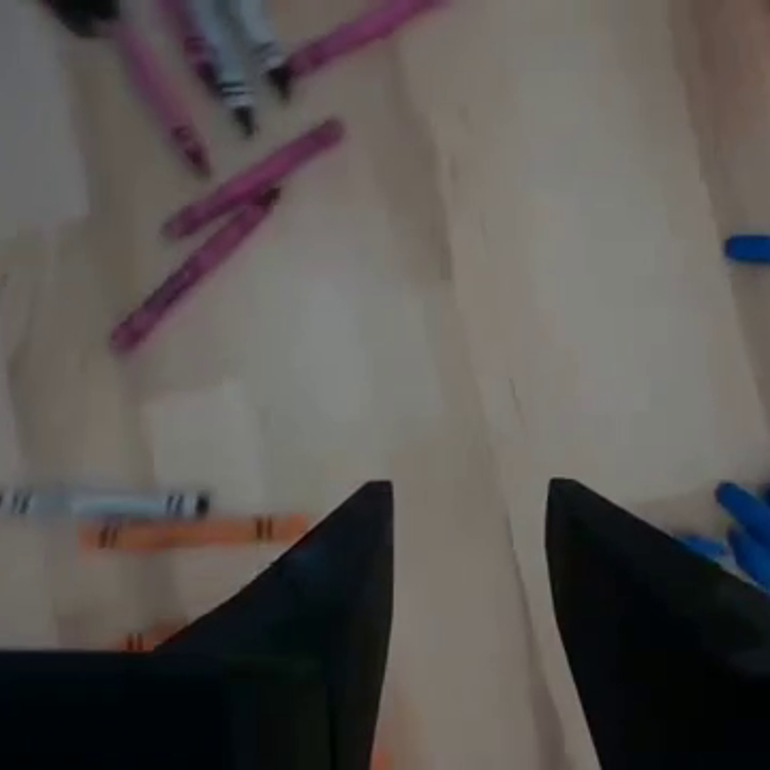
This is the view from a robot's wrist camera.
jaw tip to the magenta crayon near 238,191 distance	8.3 inches.
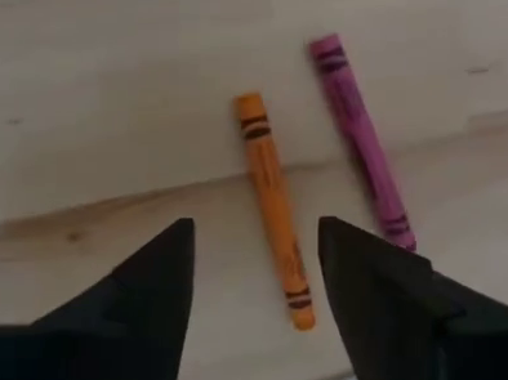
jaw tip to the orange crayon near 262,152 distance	1.2 inches.
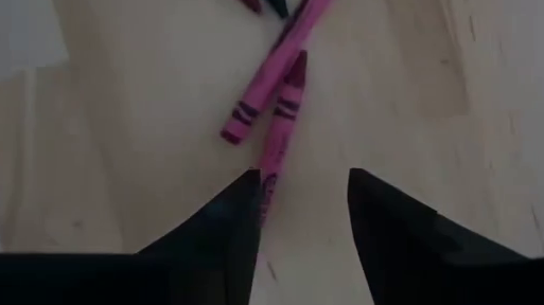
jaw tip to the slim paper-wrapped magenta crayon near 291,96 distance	1.2 inches.
